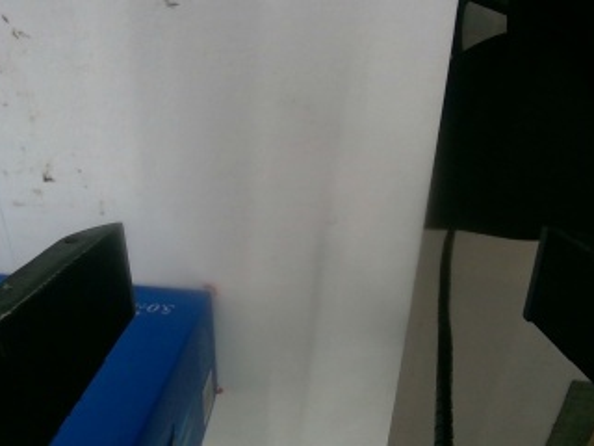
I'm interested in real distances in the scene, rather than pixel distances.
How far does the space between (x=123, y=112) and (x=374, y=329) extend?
0.231 metres

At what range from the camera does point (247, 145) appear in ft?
0.849

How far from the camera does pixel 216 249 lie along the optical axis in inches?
11.24

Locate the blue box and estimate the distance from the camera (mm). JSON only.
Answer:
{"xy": [162, 370], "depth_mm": 217}

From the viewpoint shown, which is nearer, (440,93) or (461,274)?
(440,93)

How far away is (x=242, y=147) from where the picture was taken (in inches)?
10.20

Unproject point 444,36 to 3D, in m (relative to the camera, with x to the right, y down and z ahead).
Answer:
(0.084, -0.107, 0.232)

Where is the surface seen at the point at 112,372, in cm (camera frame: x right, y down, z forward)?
(-9.9, 8.0, 21.2)

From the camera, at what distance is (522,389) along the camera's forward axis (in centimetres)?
112.9

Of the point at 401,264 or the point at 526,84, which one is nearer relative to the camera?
the point at 401,264

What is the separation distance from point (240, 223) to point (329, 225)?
2.41 inches

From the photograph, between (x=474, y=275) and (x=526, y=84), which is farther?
(x=474, y=275)

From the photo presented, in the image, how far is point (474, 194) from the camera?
0.384 metres

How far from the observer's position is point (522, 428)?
1.179 meters

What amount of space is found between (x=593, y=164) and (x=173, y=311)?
35.9cm

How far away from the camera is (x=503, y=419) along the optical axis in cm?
117.0

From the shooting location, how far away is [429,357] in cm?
109.1

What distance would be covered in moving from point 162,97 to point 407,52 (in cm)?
15.1
